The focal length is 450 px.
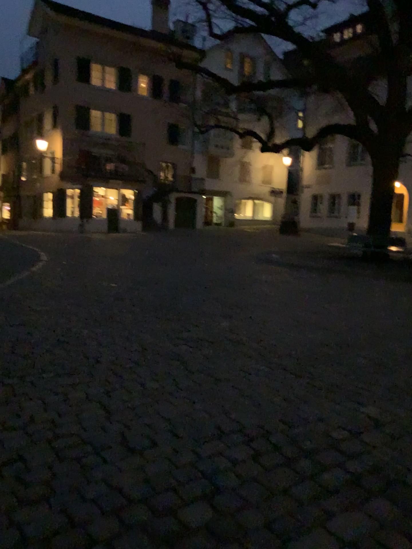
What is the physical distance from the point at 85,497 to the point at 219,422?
995 millimetres

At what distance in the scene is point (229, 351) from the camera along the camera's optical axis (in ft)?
13.9

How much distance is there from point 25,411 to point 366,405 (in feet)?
7.48

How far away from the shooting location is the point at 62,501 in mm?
1979

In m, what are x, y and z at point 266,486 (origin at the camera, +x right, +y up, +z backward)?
(0.29, -1.05, -2.17)

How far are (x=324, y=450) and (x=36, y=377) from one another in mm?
2122

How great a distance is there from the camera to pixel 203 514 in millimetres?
1936

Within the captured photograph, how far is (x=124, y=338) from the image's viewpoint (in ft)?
14.6

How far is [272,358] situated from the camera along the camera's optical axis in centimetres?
410

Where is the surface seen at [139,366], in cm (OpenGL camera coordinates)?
(-54, -81, -372)

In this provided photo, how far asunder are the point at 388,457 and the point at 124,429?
59.0 inches

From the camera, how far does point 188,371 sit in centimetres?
367

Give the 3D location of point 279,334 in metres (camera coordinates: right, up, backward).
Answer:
(0.81, -0.72, -4.91)

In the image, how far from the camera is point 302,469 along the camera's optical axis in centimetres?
232

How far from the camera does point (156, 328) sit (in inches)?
193

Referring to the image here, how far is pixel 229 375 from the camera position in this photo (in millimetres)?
3617

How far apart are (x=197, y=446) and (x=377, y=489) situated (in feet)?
3.08
